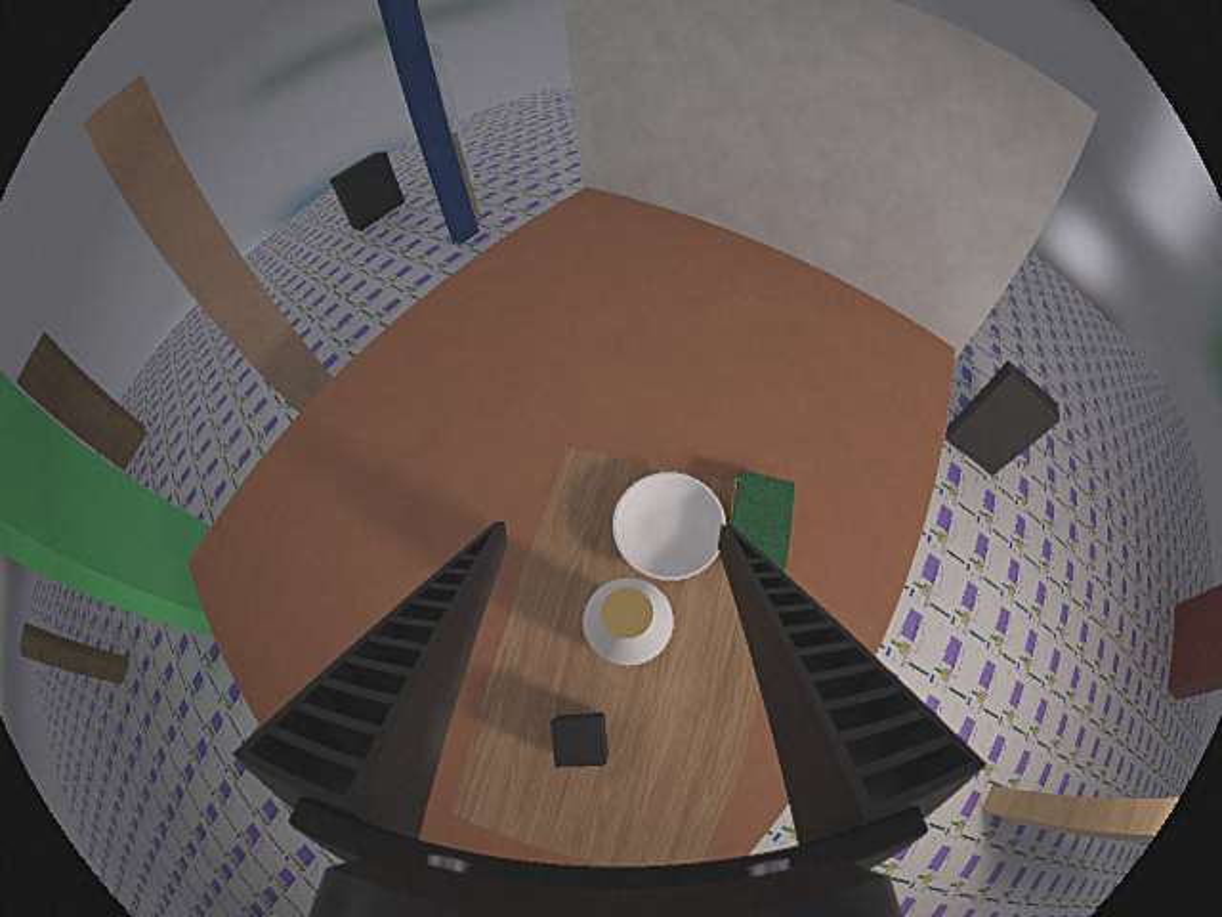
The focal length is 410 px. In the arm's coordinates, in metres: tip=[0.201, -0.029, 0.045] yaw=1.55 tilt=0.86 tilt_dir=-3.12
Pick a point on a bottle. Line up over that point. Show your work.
Bottle: at (627, 621)
Where the gripper would land, going straight down: (621, 590)
Gap right in the image ≈ 0.004 m
Gap up in the image ≈ -0.019 m
Image right, in the arm's axes = (cos(yaw), sin(yaw)) = (cos(1.55), sin(1.55)) = (0.021, 1.000)
Image up, in the arm's axes = (-sin(yaw), cos(yaw)) = (-1.000, 0.021)
Move = gap right × image right + gap up × image up = 0.004 × (0.021, 1.000) + (-0.019) × (-1.000, 0.021) = (0.019, 0.004) m
Target = tip + move = (0.201, -0.029) + (0.019, 0.004) = (0.220, -0.025) m
Length of the move = √(0.019² + 0.004²) = 0.019 m
Already lined up (within 0.02 m)? 0.019 < 0.02, so yes
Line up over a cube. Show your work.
Cube: at (579, 740)
Where the gripper would land, going straight down: (621, 590)
Gap right in the image ≈ -0.038 m
Gap up in the image ≈ -0.115 m
Image right, in the arm's axes = (cos(yaw), sin(yaw)) = (cos(1.55), sin(1.55)) = (0.021, 1.000)
Image up, in the arm's axes = (-sin(yaw), cos(yaw)) = (-1.000, 0.021)
Move = gap right × image right + gap up × image up = -0.038 × (0.021, 1.000) + (-0.115) × (-1.000, 0.021) = (0.114, -0.040) m
Target = tip + move = (0.201, -0.029) + (0.114, -0.040) = (0.315, -0.069) m
Length of the move = √(0.114² + (-0.040)²) = 0.121 m
Already lined up (within 0.02 m)? 0.121 ≥ 0.02, so no
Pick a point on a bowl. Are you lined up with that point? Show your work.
Bowl: at (669, 526)
Where the gripper would land, going straight down: (621, 590)
Gap right in the image ≈ 0.045 m
Gap up in the image ≈ 0.097 m
Image right, in the arm's axes = (cos(yaw), sin(yaw)) = (cos(1.55), sin(1.55)) = (0.021, 1.000)
Image up, in the arm's axes = (-sin(yaw), cos(yaw)) = (-1.000, 0.021)
Move = gap right × image right + gap up × image up = 0.045 × (0.021, 1.000) + 0.097 × (-1.000, 0.021) = (-0.096, 0.047) m
Target = tip + move = (0.201, -0.029) + (-0.096, 0.047) = (0.105, 0.018) m
Length of the move = √((-0.096)² + 0.047²) = 0.107 m
Lined up (within 0.02 m)? 0.107 ≥ 0.02, so no
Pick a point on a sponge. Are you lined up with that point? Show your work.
Sponge: at (764, 512)
Where the gripper would land, going straight down: (621, 590)
Gap right in the image ≈ 0.144 m
Gap up in the image ≈ 0.102 m
Image right, in the arm's axes = (cos(yaw), sin(yaw)) = (cos(1.55), sin(1.55)) = (0.021, 1.000)
Image up, in the arm's axes = (-sin(yaw), cos(yaw)) = (-1.000, 0.021)
Move = gap right × image right + gap up × image up = 0.144 × (0.021, 1.000) + 0.102 × (-1.000, 0.021) = (-0.099, 0.146) m
Target = tip + move = (0.201, -0.029) + (-0.099, 0.146) = (0.102, 0.117) m
Length of the move = √((-0.099)² + 0.146²) = 0.176 m
Lined up (within 0.02 m)? 0.176 ≥ 0.02, so no
